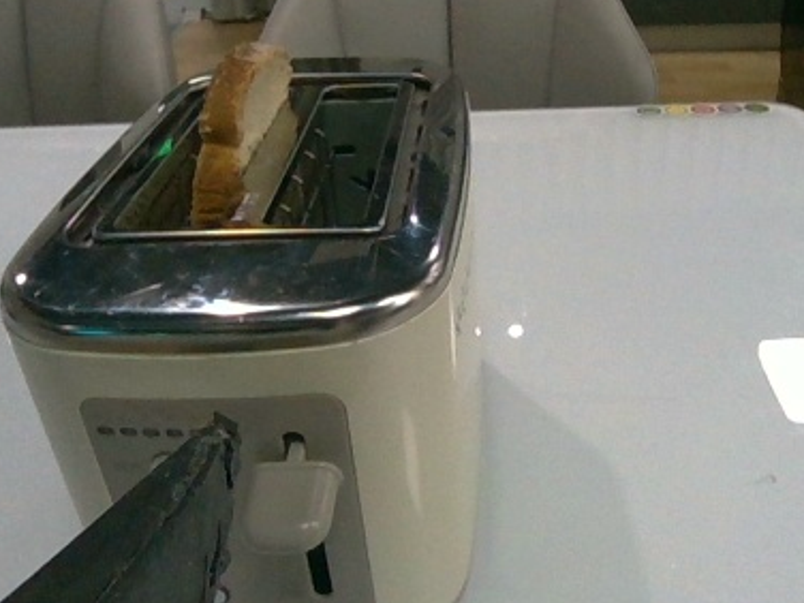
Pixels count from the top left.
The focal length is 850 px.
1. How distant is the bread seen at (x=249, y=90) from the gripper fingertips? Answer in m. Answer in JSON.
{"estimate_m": 0.262}
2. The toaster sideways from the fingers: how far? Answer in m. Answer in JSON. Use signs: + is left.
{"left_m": 0.057}
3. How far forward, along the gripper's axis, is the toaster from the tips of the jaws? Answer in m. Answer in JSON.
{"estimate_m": 0.128}
